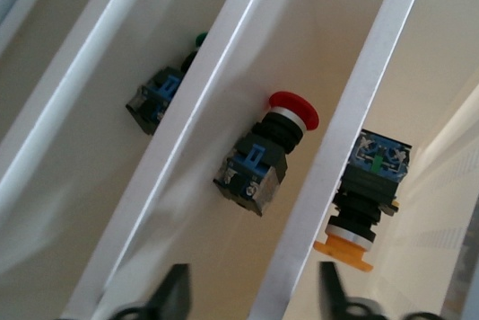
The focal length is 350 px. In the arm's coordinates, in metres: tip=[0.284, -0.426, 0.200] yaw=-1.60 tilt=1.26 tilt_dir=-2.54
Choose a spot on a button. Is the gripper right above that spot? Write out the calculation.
Button: at (360, 207)
Where the gripper would land: (168, 231)
Error right in the picture ~ 0.072 m
Error up in the picture ~ -0.028 m (measured in the arm's xy plane; from this camera angle, the point appears above the landing spot)
Picture right, in the arm's axes = (cos(yaw), sin(yaw)) = (cos(-1.60), sin(-1.60)) = (-0.029, -1.000)
Picture up, in the arm's axes = (-sin(yaw), cos(yaw)) = (1.000, -0.029)
Move = error right * picture right + error up * picture up = 0.072 * (-0.029, -1.000) + (-0.028) * (1.000, -0.029) = (-0.030, -0.071) m
Target = tip + move = (0.284, -0.426) + (-0.030, -0.071) = (0.254, -0.497) m
Length of the move = sqrt((-0.030)**2 + (-0.071)**2) = 0.077 m
Lined up (within 0.02 m)? 0.077 >= 0.02, so no
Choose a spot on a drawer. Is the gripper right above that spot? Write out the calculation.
Drawer: at (363, 62)
Where the gripper would land: (168, 231)
Error right in the picture ~ 0.081 m
Error up in the picture ~ 0.072 m
Picture right, in the arm's axes = (cos(yaw), sin(yaw)) = (cos(-1.60), sin(-1.60)) = (-0.029, -1.000)
Picture up, in the arm's axes = (-sin(yaw), cos(yaw)) = (1.000, -0.029)
Move = error right * picture right + error up * picture up = 0.081 * (-0.029, -1.000) + 0.072 * (1.000, -0.029) = (0.070, -0.083) m
Target = tip + move = (0.284, -0.426) + (0.070, -0.083) = (0.354, -0.509) m
Length of the move = sqrt(0.070**2 + (-0.083)**2) = 0.109 m
Lined up (within 0.02 m)? 0.109 >= 0.02, so no
